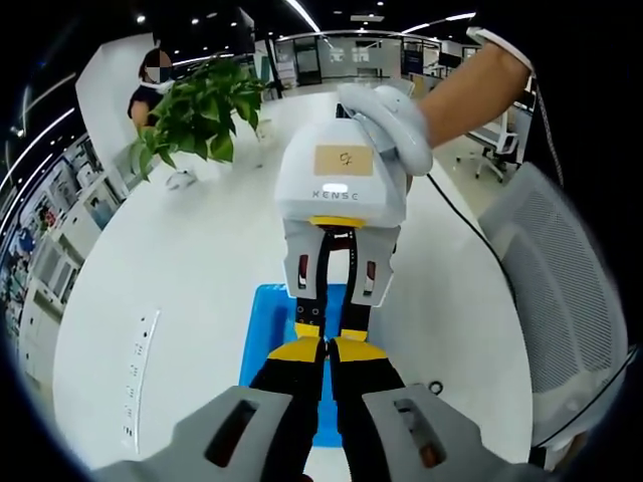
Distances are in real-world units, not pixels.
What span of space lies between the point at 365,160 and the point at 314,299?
0.114 meters

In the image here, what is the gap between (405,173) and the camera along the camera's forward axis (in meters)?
0.111

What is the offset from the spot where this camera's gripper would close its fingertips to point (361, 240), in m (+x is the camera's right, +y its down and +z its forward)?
(0.021, -0.059, 0.036)

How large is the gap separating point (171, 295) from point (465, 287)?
0.470 m

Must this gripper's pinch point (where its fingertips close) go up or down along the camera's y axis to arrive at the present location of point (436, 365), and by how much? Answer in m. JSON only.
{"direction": "down", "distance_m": 0.087}

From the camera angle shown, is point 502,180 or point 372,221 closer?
point 372,221

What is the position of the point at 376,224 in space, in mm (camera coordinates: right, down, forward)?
(26, -9, 109)

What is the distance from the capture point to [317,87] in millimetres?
4560

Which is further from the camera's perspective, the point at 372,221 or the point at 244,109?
the point at 244,109

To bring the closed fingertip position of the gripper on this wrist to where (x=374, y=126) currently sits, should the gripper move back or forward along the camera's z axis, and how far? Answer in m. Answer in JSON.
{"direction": "back", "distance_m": 0.024}

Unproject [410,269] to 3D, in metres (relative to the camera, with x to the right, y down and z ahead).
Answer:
(0.120, 0.041, 0.286)

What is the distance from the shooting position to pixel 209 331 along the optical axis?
0.804 feet

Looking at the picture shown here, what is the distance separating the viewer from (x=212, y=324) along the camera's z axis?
0.252 metres

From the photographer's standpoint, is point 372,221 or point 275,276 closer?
point 372,221

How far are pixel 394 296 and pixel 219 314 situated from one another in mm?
244

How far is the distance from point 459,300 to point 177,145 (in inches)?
23.37

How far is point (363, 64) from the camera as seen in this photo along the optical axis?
4345mm

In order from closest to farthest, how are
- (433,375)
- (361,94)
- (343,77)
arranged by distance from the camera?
(361,94) < (433,375) < (343,77)

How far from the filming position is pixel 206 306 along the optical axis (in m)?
0.272

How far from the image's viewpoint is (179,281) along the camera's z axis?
30.5 cm

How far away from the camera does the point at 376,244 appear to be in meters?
0.151

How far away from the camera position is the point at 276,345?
8.98 inches

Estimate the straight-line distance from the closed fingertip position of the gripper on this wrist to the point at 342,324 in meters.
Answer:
0.044

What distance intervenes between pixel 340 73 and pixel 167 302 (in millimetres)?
6611

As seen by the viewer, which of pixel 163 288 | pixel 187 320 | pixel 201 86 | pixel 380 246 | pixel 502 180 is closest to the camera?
pixel 380 246

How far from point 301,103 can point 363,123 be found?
4.075ft

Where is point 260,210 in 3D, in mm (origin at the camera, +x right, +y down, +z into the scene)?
(-131, -62, 407)
